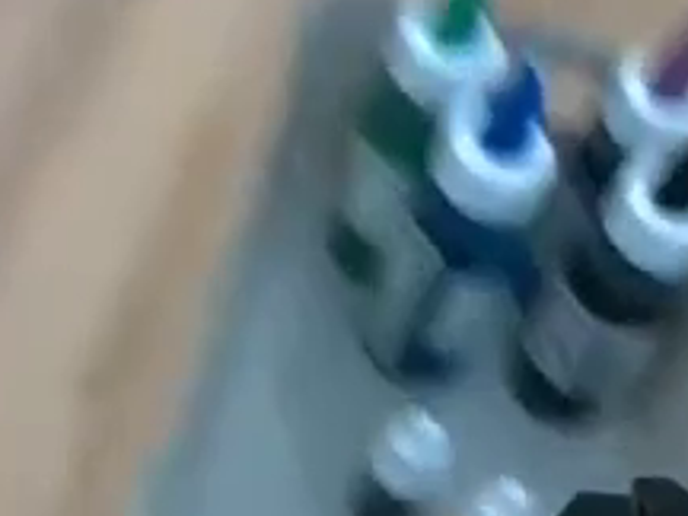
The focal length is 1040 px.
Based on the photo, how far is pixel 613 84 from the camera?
0.914 feet

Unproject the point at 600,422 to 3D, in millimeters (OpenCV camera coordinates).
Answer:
(82, 53, 323)

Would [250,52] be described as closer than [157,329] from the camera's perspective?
No

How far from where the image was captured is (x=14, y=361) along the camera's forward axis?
1.014ft

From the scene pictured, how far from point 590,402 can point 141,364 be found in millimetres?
135

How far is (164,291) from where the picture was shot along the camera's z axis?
0.332m

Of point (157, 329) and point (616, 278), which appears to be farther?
point (157, 329)

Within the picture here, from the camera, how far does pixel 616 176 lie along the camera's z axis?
270 millimetres

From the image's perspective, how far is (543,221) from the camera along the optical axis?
0.909 ft

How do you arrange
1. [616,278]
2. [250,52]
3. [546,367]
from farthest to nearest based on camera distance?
[250,52]
[546,367]
[616,278]

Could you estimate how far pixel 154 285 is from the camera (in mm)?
332

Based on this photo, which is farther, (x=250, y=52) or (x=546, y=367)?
(x=250, y=52)

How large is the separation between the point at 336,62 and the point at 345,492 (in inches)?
5.10

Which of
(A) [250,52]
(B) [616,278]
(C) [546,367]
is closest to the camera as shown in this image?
(B) [616,278]

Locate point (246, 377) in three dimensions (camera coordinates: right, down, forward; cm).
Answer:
(-2.8, 3.6, 31.6)

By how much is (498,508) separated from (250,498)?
0.227 ft

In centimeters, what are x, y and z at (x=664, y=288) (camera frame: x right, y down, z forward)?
(8.5, 0.8, 26.7)

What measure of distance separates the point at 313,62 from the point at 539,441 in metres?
0.135

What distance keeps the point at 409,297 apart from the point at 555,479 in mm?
74

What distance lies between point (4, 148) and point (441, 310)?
15.4cm

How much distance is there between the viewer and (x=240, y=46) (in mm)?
400

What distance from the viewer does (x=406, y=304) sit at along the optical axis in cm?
30.2

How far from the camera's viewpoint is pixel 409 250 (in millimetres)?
290
